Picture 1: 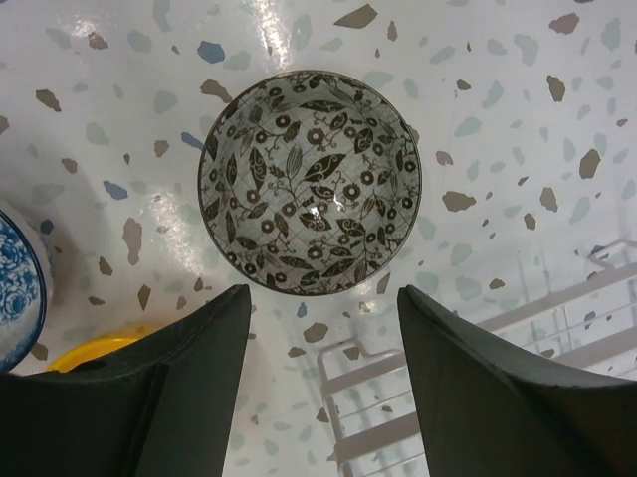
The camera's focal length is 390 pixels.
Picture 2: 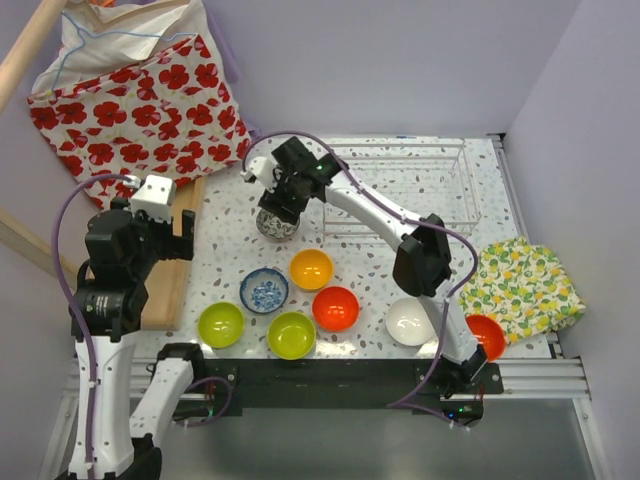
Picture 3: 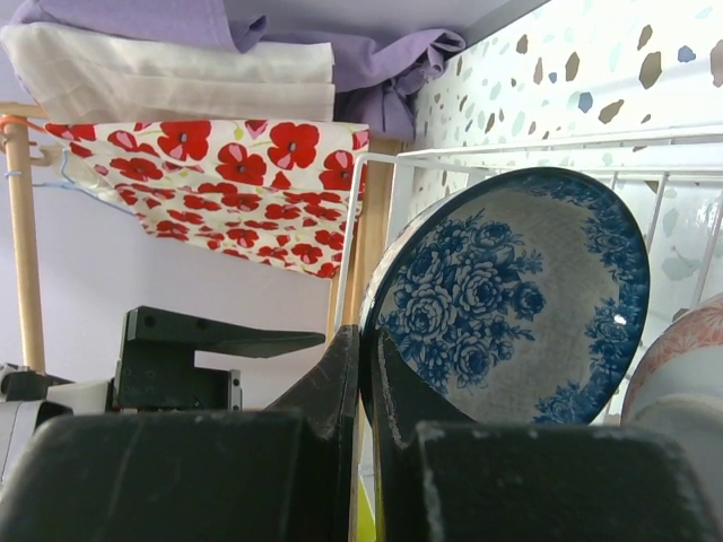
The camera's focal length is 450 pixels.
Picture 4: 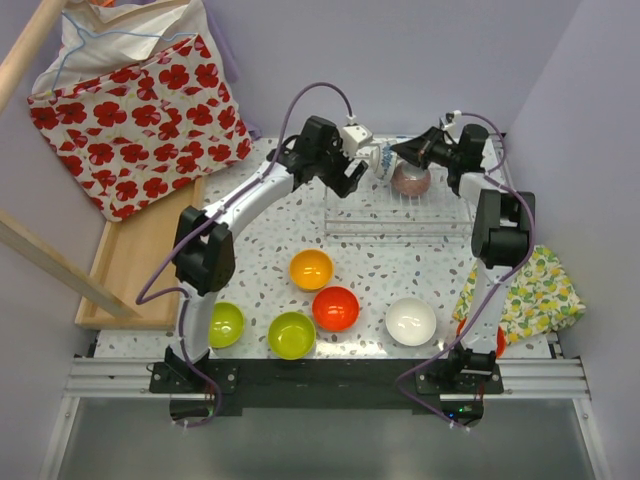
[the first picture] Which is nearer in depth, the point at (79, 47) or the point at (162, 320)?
Between the point at (162, 320) and the point at (79, 47), the nearer to the camera turns out to be the point at (79, 47).

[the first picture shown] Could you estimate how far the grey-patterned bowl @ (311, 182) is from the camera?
From the lens, the grey-patterned bowl @ (311, 182) is about 25 centimeters away.

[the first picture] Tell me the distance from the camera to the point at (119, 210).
Along the camera's viewing axis, the point at (119, 210) is 25 centimeters out.

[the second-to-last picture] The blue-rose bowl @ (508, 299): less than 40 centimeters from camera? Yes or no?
yes

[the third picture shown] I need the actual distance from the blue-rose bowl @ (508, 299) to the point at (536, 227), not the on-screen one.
Between the blue-rose bowl @ (508, 299) and the point at (536, 227), the distance is 3 centimeters.

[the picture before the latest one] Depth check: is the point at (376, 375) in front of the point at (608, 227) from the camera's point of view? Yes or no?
yes

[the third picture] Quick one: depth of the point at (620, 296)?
The camera is separated from the point at (620, 296) by 17 centimeters.

